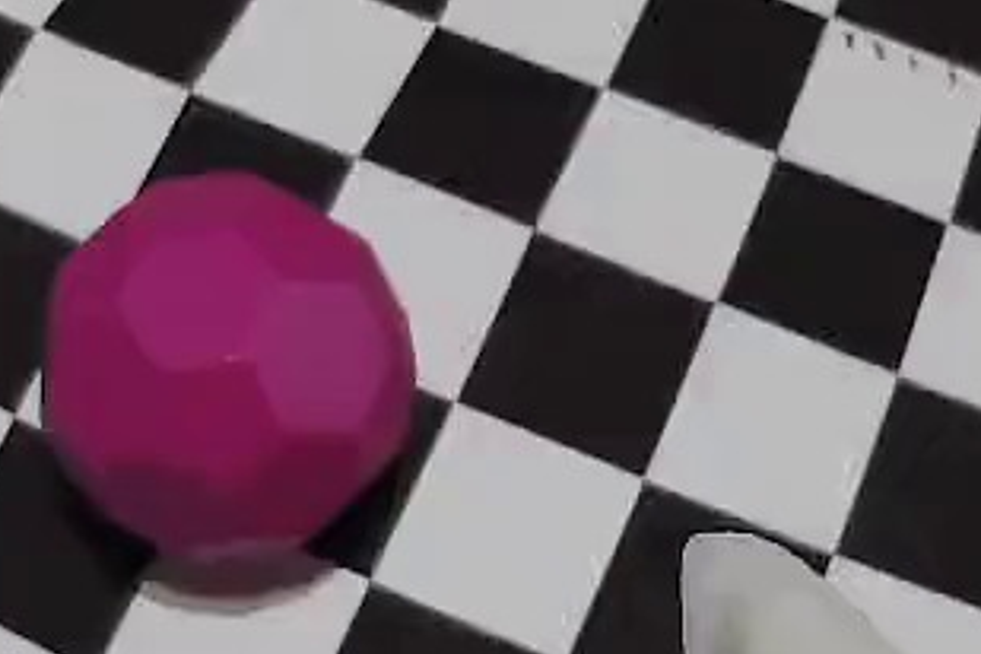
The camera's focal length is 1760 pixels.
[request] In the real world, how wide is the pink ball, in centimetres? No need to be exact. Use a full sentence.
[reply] The pink ball has a width of 3 centimeters.
